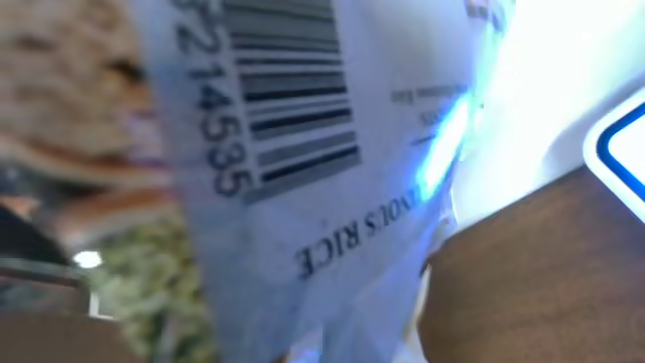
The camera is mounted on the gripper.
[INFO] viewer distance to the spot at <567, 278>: 27.2 cm.
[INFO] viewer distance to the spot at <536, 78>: 22.1 cm.
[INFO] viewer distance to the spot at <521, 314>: 29.5 cm.
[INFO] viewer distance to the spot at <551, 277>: 28.4 cm.
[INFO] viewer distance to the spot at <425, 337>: 38.2 cm.
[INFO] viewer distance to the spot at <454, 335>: 34.9 cm.
